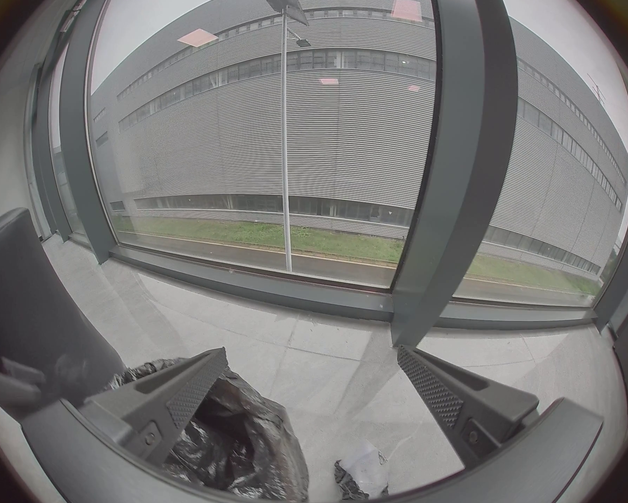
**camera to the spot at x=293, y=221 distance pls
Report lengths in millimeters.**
477 mm

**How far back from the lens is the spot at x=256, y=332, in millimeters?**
434 mm

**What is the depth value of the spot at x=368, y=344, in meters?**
0.413 m

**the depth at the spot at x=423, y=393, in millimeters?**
62 mm

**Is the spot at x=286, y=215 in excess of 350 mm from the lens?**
yep

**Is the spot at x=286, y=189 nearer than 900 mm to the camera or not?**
yep

